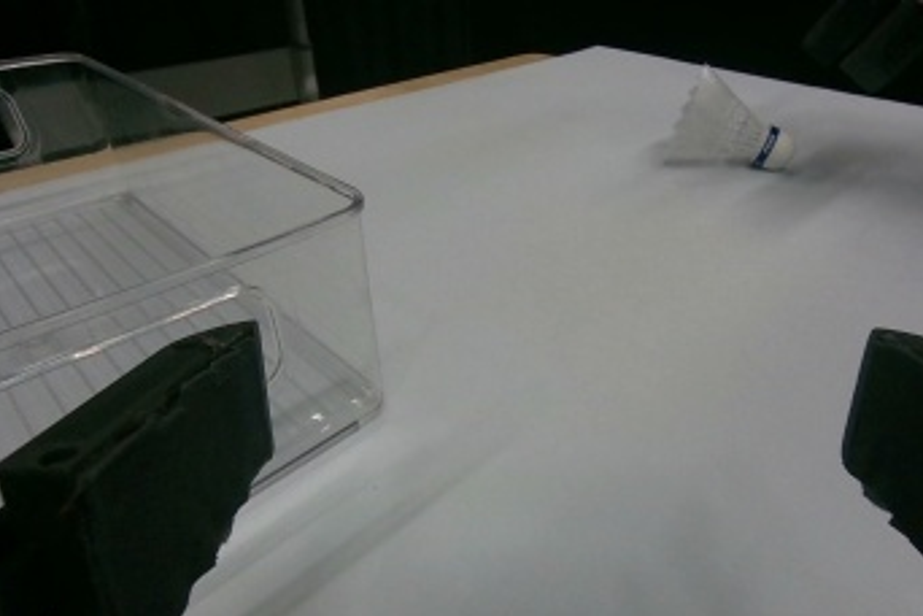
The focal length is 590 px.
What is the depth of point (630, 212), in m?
0.336
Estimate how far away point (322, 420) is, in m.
0.183
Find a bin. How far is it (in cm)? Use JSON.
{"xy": [133, 301], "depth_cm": 12.3}
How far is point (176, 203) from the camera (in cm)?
27.9
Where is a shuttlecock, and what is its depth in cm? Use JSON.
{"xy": [724, 128], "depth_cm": 37.2}
